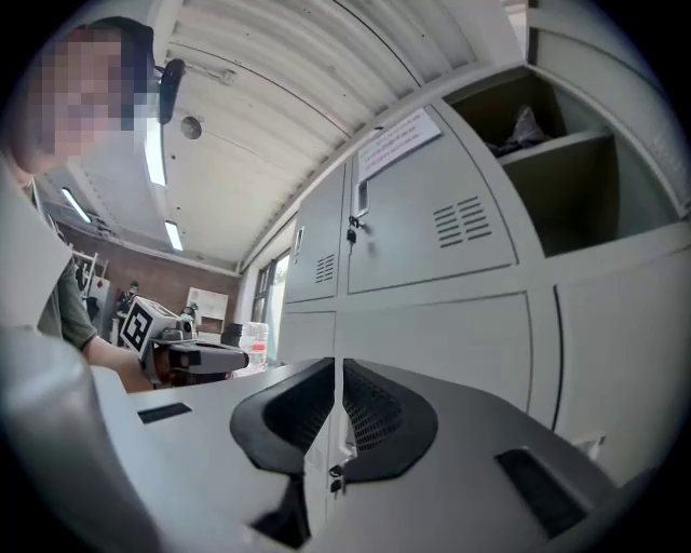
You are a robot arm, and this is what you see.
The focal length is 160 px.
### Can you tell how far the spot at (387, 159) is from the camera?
Roughly 1.0 ft

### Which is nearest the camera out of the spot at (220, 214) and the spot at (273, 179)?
The spot at (273, 179)

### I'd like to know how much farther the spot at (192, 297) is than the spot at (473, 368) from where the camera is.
Roughly 9.9 ft

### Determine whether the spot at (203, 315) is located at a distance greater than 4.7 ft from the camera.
Yes

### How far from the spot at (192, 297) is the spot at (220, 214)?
Roughly 8.1 ft

